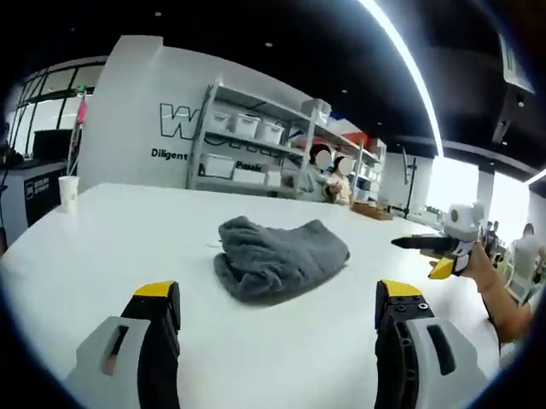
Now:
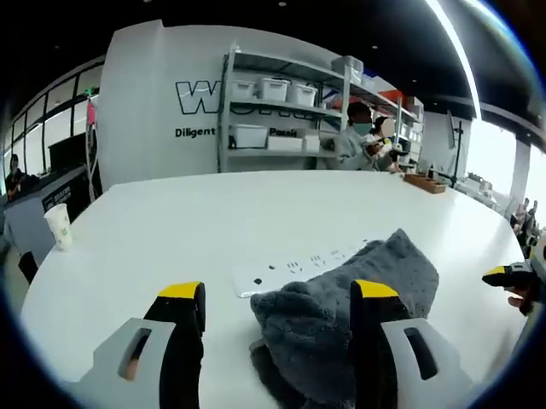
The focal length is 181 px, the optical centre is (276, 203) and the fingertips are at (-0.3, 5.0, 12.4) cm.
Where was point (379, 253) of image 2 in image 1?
[298, 229]
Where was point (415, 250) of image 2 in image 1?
[327, 230]
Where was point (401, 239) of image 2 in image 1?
[317, 223]
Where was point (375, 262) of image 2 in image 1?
[295, 234]
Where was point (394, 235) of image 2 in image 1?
[312, 222]
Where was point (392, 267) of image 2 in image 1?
[307, 238]
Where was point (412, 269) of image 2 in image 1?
[323, 241]
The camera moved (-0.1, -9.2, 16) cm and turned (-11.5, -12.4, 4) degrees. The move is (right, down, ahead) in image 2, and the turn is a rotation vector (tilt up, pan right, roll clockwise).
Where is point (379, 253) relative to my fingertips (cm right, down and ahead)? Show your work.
Match in image 1: (298, 229)
Lens distortion: too large to triangulate
Estimated depth ≈ 20.0 cm
Right of the camera ≈ 13.3 cm
Down from the camera ≈ 6.4 cm
Offset = (right, down, depth) − fingertips = (13.3, 6.4, 20.0) − (-0.3, 5.0, 12.4) = (13.6, 1.4, 7.6) cm
Between the fingers? no
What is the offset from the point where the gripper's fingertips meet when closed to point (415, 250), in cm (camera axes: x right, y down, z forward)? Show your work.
Match in image 1: (327, 230)
Lens distortion: too large to triangulate
Estimated depth ≈ 19.2 cm
Right of the camera ≈ 19.7 cm
Down from the camera ≈ 6.6 cm
Offset = (right, down, depth) − fingertips = (19.7, 6.6, 19.2) − (-0.3, 5.0, 12.4) = (20.0, 1.6, 6.8) cm
Between the fingers? no
